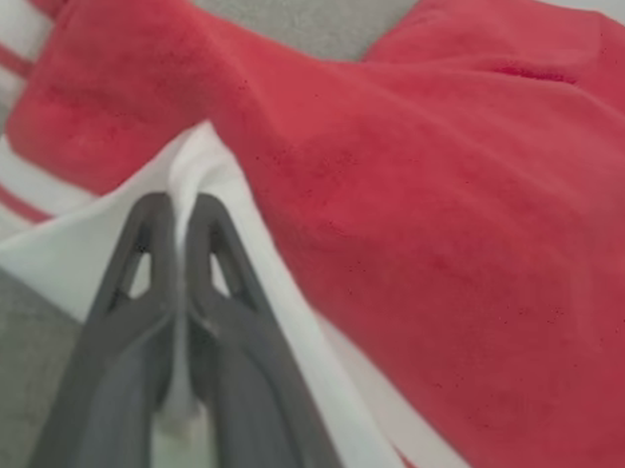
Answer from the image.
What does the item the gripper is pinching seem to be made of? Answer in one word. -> Fabric
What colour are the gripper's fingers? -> The gripper's fingers are dark grey.
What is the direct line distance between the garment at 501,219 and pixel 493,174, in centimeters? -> 1.1
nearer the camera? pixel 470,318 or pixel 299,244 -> pixel 299,244
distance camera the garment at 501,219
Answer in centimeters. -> 16.8
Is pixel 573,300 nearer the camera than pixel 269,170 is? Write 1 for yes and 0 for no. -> 0
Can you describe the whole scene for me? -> A gripper with two dark fingers is pinching a raised fold of white fabric. Beside it, a soft red garment with white parts and some red-and-white stripes is spread over a plain grey surface.
